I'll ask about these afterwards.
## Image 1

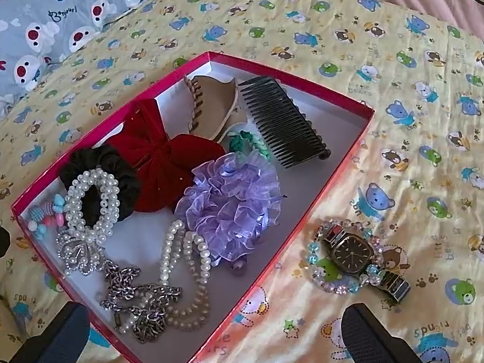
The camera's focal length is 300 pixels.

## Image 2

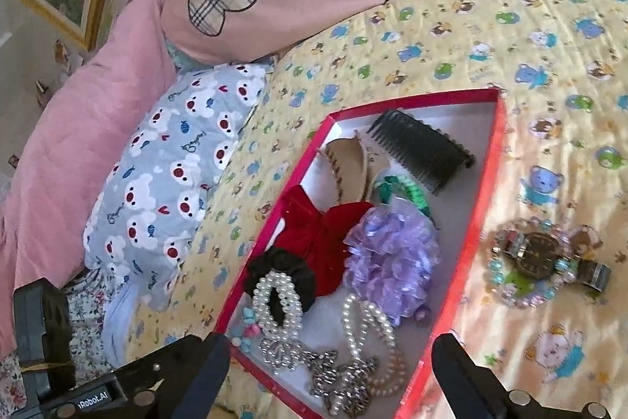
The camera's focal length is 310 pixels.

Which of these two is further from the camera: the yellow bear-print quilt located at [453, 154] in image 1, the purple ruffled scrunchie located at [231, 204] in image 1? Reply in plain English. That would be the yellow bear-print quilt.
